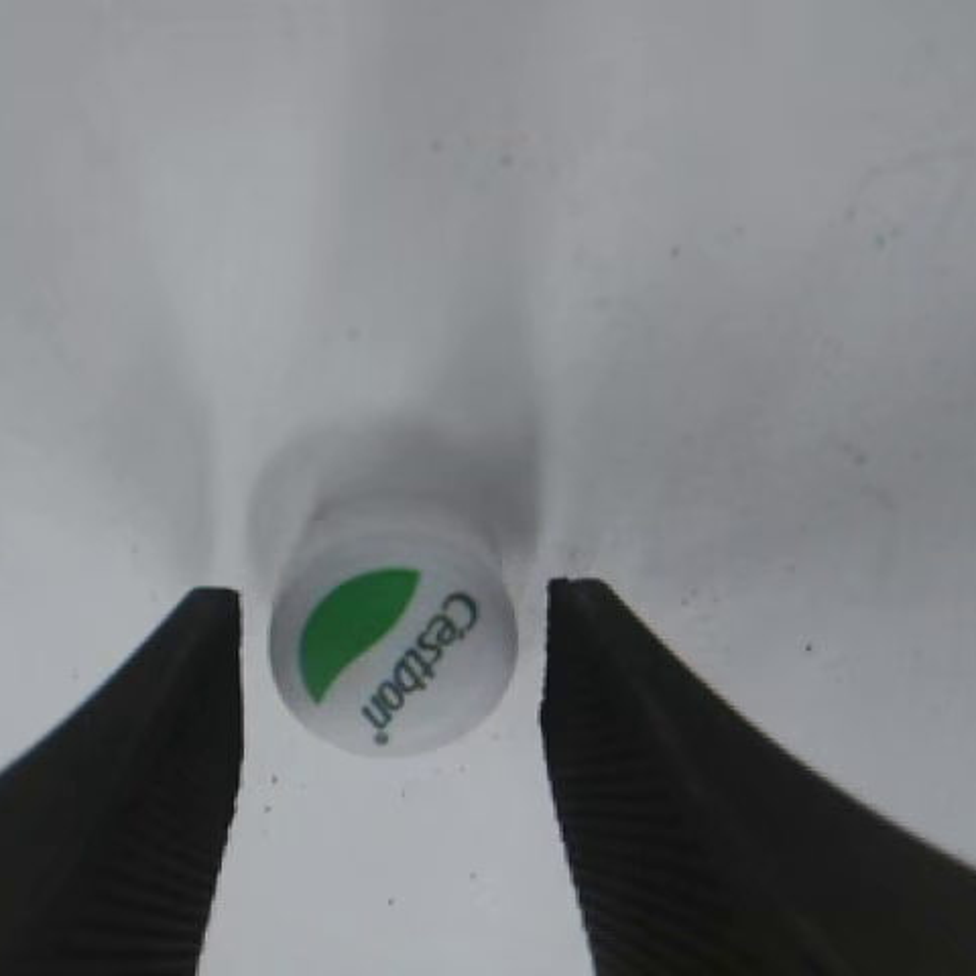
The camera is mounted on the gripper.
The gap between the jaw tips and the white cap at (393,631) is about 0.008 meters.
